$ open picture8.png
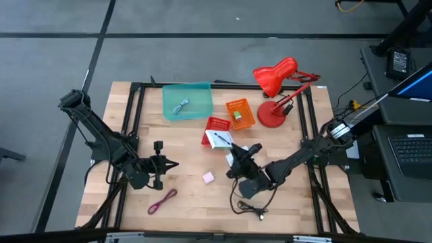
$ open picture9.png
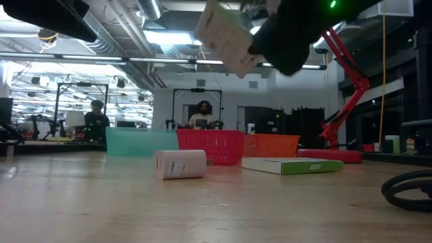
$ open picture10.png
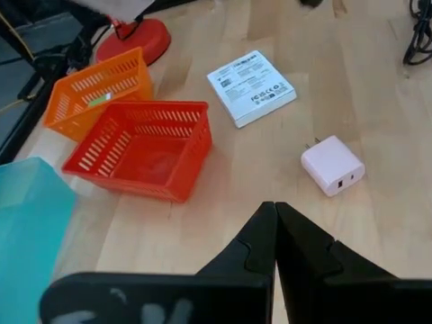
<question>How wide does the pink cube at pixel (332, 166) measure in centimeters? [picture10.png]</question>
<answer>4.4 centimetres</answer>
